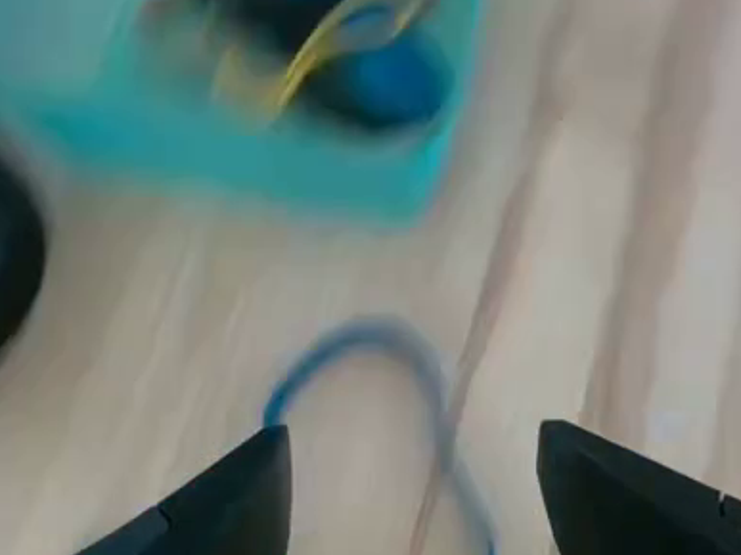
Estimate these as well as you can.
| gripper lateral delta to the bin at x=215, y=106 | left: 7 centimeters |
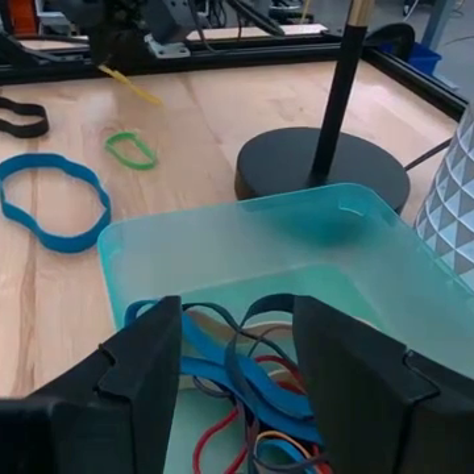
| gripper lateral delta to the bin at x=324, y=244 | right: 9 centimeters |
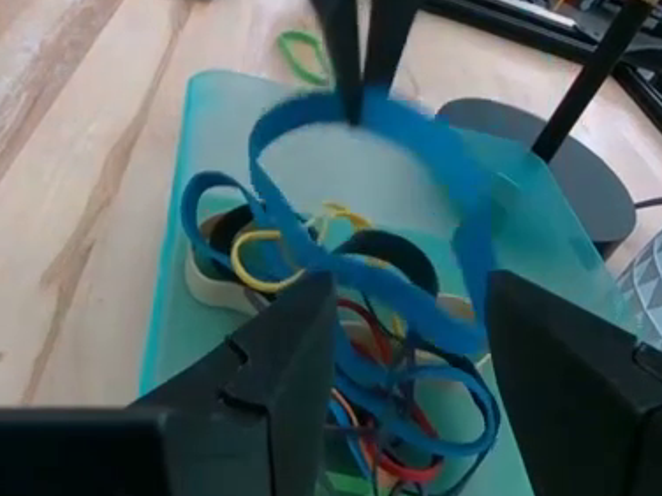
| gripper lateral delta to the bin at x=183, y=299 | left: 8 centimeters |
